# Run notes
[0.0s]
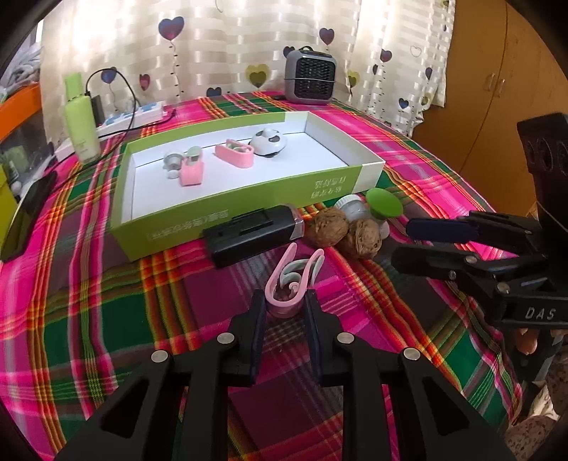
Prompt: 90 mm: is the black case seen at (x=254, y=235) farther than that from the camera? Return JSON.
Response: {"value": true}

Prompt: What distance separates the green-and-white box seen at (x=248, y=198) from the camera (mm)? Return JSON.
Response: {"value_mm": 146}

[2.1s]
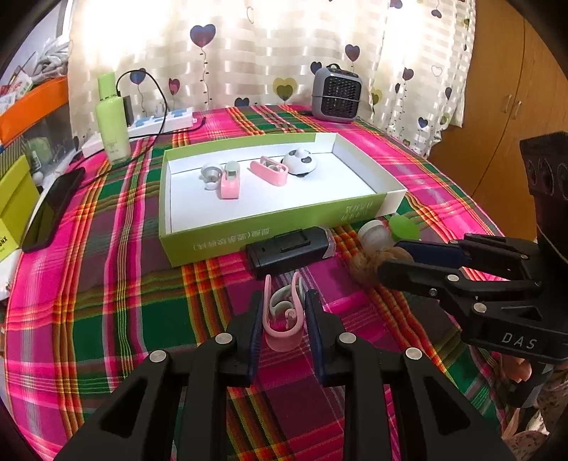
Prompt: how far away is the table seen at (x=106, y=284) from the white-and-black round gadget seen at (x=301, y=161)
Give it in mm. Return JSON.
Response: {"value_mm": 241}

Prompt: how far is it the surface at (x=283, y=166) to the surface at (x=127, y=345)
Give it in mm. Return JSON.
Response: {"value_mm": 229}

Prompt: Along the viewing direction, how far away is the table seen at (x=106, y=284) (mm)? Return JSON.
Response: {"value_mm": 135}

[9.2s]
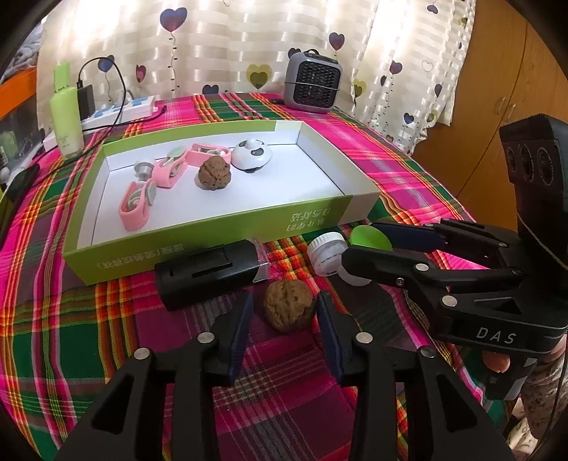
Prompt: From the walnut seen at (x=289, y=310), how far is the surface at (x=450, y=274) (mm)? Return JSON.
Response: {"value_mm": 82}

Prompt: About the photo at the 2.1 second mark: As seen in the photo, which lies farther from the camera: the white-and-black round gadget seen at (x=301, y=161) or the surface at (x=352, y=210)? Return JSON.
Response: {"value": "white-and-black round gadget seen at (x=301, y=161)"}

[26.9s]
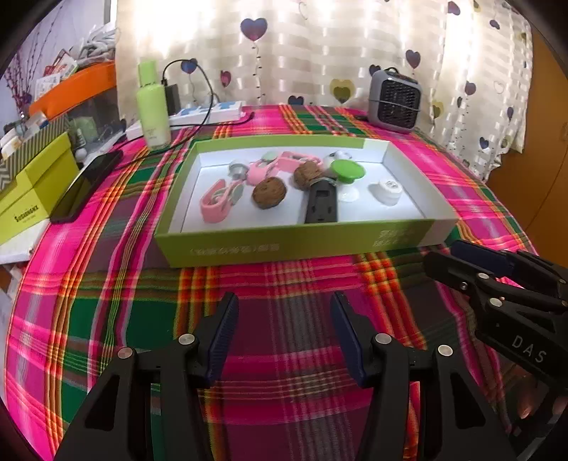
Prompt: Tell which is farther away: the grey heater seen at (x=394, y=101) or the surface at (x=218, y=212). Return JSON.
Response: {"value": "grey heater seen at (x=394, y=101)"}

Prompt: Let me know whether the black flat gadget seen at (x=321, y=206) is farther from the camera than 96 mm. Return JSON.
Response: {"value": true}

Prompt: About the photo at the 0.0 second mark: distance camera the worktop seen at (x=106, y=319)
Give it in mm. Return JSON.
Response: {"value_mm": 102}

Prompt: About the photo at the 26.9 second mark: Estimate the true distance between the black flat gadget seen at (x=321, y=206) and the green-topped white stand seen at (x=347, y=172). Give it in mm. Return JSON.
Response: {"value_mm": 49}

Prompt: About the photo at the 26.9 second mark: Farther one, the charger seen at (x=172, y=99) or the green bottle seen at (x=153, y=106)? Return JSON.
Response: {"value": "charger"}

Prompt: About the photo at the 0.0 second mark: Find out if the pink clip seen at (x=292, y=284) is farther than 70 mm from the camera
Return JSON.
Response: {"value": true}

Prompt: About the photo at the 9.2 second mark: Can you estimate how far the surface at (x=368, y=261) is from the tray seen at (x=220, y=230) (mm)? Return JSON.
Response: {"value_mm": 87}

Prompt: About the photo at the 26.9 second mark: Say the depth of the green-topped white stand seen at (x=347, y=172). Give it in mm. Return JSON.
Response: {"value_mm": 186}

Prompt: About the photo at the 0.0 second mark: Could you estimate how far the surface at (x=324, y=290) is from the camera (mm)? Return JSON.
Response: {"value_mm": 138}

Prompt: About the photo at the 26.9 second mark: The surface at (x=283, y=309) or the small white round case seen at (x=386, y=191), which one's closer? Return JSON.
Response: {"value": "surface at (x=283, y=309)"}

